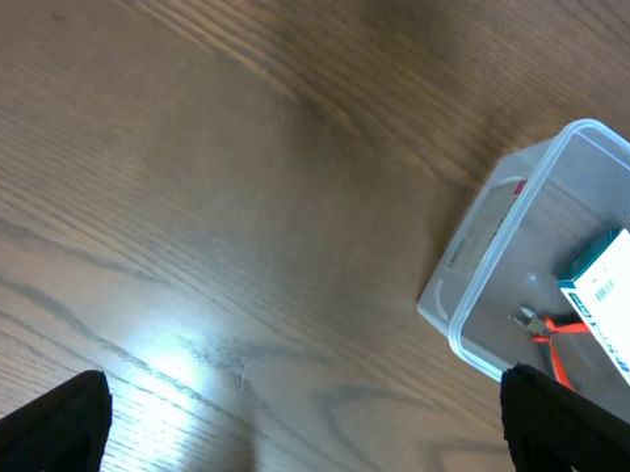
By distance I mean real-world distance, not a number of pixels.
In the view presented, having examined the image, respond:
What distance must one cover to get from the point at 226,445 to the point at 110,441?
9.2 centimetres

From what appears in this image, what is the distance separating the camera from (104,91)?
1.083ft

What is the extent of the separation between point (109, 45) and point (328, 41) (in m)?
0.172

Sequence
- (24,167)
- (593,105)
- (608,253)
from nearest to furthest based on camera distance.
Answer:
1. (24,167)
2. (608,253)
3. (593,105)

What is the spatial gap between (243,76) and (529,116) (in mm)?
253

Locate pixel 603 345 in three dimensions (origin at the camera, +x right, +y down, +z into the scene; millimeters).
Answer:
(254, 97, 370)

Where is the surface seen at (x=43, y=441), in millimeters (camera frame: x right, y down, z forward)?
(-45, 34, 70)

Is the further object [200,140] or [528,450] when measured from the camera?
[200,140]

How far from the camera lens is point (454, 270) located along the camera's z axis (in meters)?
0.327

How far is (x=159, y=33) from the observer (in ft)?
1.094

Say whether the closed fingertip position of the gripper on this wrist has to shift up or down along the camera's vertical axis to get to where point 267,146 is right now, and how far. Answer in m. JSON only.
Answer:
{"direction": "up", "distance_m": 0.107}

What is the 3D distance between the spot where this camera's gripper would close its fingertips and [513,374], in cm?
4.3

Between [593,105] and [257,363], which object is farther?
[593,105]

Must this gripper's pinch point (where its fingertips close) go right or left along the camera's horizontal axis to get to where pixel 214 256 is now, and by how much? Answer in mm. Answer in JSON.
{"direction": "left", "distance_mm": 81}

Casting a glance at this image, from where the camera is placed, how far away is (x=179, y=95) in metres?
0.337

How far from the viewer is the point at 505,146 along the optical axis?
375 mm

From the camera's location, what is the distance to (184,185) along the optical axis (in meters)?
0.341

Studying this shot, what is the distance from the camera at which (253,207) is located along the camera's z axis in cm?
34.8

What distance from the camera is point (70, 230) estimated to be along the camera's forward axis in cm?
33.1

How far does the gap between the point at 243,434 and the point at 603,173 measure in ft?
1.284

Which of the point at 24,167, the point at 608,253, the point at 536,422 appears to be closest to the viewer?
the point at 536,422

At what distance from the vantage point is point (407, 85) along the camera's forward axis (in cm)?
36.1

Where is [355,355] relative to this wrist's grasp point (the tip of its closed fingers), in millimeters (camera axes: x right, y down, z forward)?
(34, 69, 269)

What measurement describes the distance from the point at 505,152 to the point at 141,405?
0.376 meters

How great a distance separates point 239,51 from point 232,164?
0.091 metres

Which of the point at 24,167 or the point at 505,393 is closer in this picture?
the point at 505,393

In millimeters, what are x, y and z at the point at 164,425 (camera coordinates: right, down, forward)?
(-122, 154, 346)
